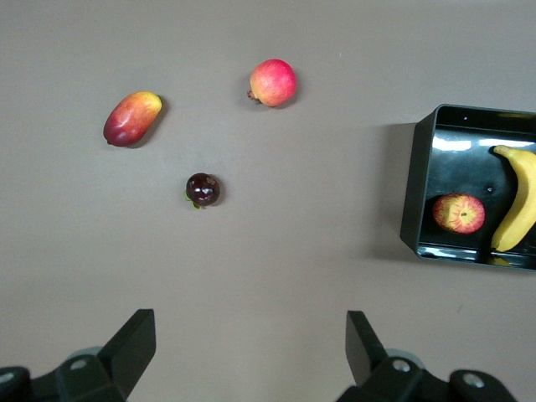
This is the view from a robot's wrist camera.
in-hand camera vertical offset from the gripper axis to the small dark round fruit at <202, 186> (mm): up: 58
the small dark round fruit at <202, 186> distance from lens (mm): 571
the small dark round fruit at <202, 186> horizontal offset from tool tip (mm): left: 111
